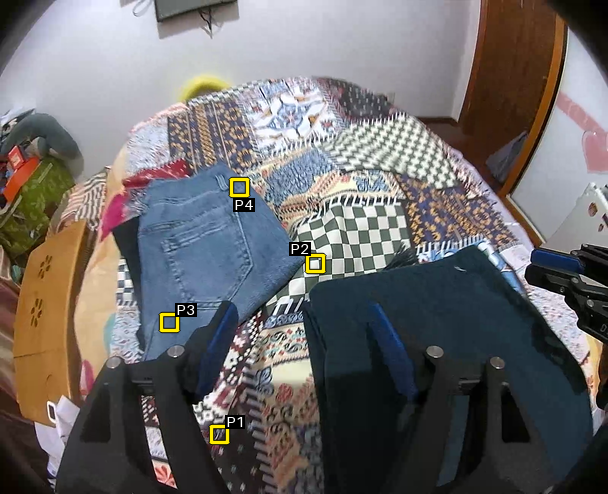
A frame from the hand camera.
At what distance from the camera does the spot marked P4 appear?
Approximately 337 mm
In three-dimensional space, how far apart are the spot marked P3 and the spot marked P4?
Approximately 216 mm
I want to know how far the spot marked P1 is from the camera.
Approximately 154 mm
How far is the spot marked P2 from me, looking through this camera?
Approximately 216 mm
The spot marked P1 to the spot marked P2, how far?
Approximately 194 mm
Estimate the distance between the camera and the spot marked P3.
Approximately 238 mm
